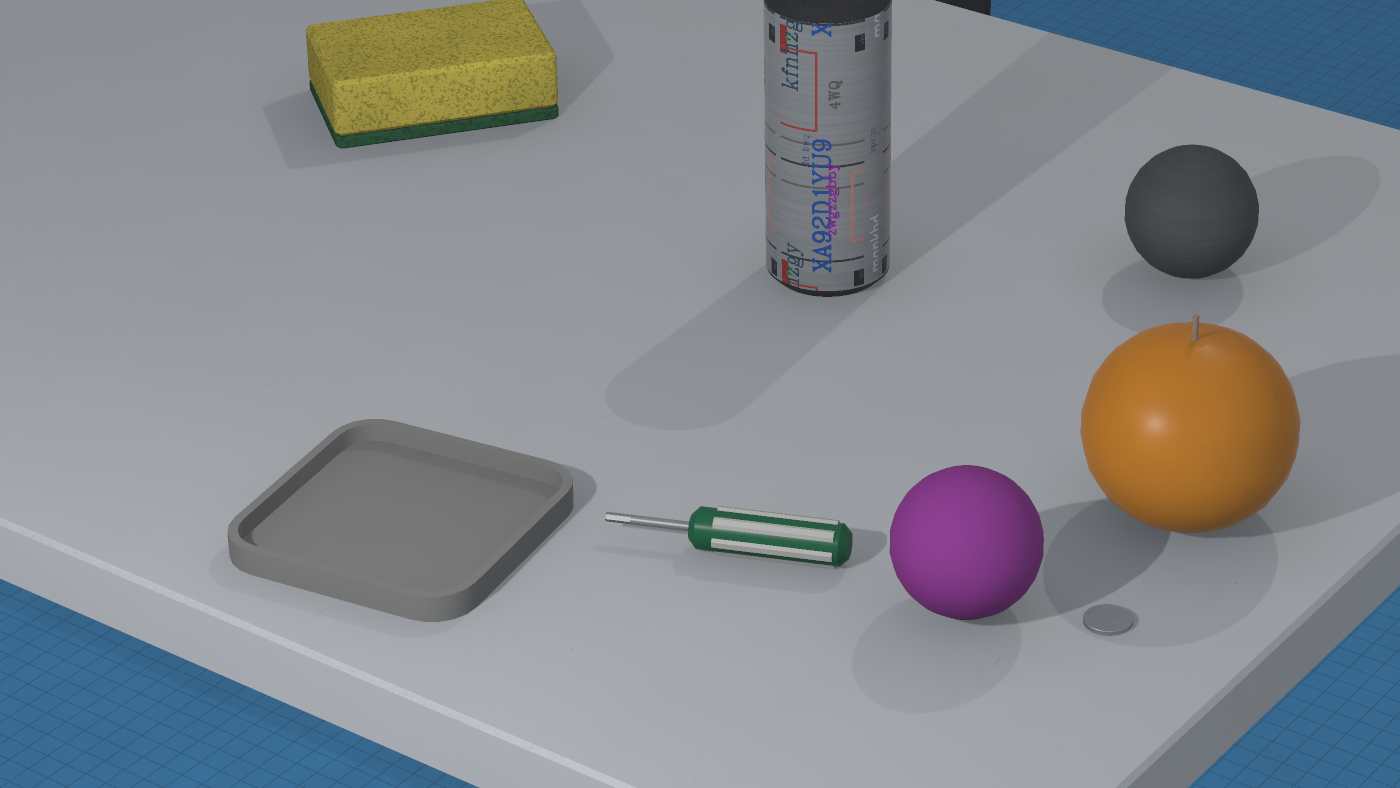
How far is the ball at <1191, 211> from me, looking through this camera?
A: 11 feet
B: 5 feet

B

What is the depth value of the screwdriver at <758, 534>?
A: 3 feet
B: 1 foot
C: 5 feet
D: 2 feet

C

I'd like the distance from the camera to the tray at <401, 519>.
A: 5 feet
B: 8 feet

A

